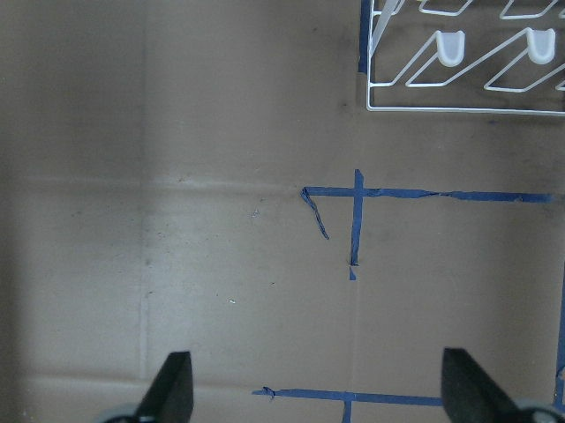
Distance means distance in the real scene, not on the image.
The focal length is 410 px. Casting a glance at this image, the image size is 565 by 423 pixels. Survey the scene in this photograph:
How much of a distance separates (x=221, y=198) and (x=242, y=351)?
18.4cm

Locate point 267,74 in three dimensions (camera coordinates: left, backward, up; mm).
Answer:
(19, -473, 158)

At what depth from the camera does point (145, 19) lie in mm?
478

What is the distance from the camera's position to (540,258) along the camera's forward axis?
0.46 meters

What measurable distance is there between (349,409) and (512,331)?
209 mm

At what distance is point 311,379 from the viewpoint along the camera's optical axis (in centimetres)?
48.7

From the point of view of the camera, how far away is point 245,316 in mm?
488

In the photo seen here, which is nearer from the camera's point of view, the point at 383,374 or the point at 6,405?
the point at 383,374

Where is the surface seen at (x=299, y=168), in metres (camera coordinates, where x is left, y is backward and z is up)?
(-0.018, -0.475, 0.050)

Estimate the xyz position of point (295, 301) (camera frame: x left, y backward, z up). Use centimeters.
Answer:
(-1.3, -48.3, -10.7)

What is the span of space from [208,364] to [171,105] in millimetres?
312

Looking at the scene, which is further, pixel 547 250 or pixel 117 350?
pixel 117 350

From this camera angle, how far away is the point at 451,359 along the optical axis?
13.7 centimetres

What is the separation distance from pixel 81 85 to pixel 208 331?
33.1cm

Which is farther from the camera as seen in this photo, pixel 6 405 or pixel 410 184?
pixel 6 405

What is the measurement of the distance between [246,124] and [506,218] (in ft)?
1.03

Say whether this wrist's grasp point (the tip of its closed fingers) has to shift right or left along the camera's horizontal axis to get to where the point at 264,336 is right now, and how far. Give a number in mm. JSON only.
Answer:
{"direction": "left", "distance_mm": 35}

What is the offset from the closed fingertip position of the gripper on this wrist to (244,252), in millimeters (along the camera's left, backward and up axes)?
(59, -324, 9)

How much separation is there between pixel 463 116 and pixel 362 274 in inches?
8.33

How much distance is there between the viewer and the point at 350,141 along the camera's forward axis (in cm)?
47.0

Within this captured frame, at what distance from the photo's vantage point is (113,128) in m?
0.49

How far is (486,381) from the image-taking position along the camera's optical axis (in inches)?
4.73

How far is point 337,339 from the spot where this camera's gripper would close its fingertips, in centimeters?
33.9

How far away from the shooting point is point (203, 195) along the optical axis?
484 mm

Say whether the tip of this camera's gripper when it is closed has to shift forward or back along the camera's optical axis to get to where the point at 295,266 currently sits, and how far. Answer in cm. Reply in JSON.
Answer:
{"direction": "forward", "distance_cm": 32.1}
